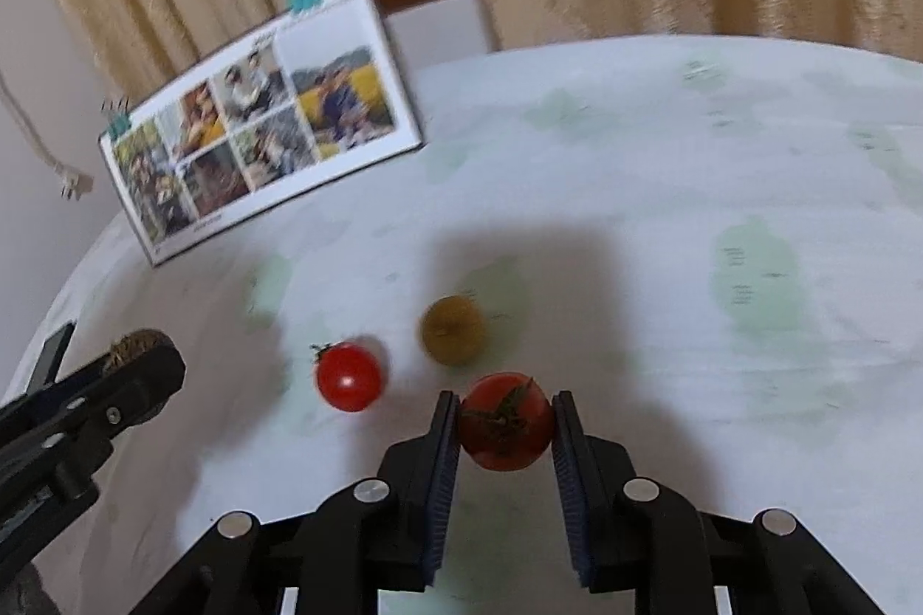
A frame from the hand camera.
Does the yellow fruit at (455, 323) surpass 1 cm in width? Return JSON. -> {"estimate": true}
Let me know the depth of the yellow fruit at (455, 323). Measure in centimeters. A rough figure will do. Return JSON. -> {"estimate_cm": 17}
